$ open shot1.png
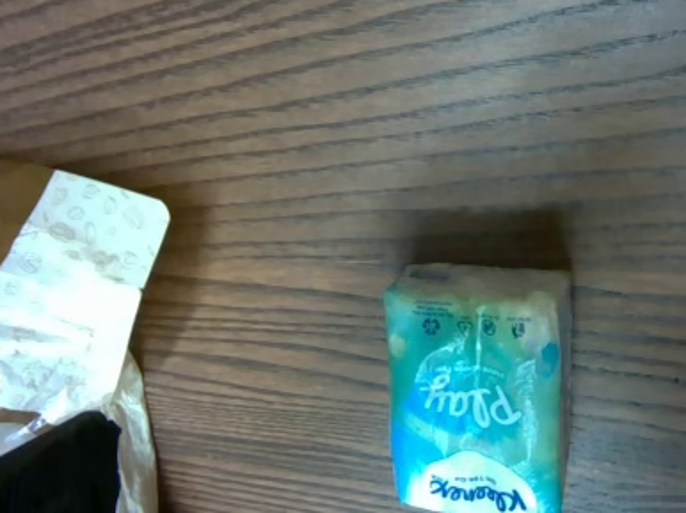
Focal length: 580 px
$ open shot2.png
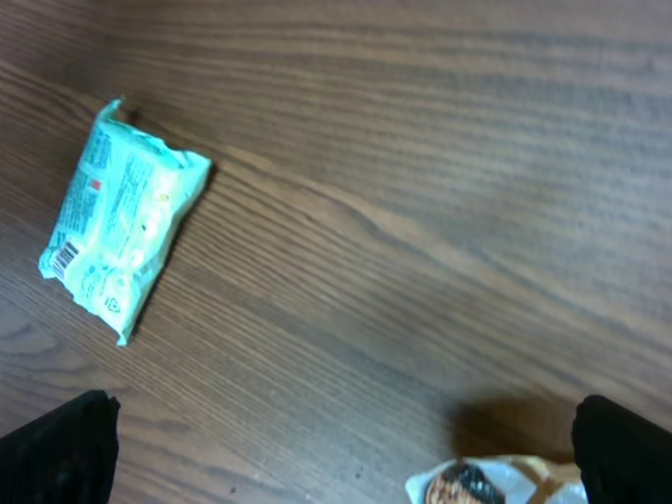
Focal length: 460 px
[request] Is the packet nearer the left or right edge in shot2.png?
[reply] left
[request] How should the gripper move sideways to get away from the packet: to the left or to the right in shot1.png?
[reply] left
